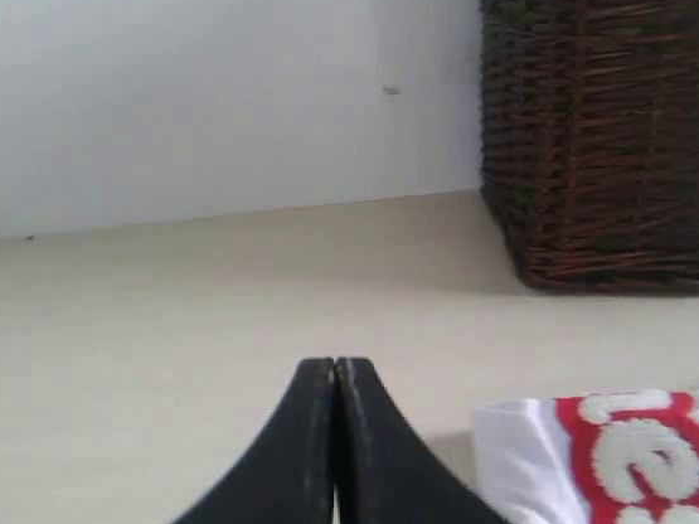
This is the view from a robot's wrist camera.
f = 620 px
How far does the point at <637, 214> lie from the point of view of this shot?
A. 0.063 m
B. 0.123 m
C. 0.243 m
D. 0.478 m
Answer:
D
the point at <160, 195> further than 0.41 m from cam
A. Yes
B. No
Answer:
A
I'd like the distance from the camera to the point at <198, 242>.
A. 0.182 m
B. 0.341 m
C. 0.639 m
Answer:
C
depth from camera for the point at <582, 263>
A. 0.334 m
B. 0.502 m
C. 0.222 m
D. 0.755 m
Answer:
B
